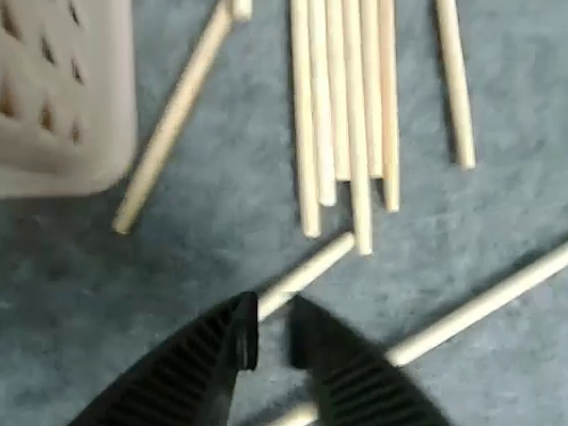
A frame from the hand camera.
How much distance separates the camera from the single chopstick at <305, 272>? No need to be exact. 15 centimetres.
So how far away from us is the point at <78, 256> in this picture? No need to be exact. 16 centimetres.
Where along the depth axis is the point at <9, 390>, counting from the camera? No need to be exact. 16 centimetres.
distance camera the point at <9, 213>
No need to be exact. 16 centimetres.
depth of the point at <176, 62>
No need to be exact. 16 centimetres.
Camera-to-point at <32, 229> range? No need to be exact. 16 centimetres.
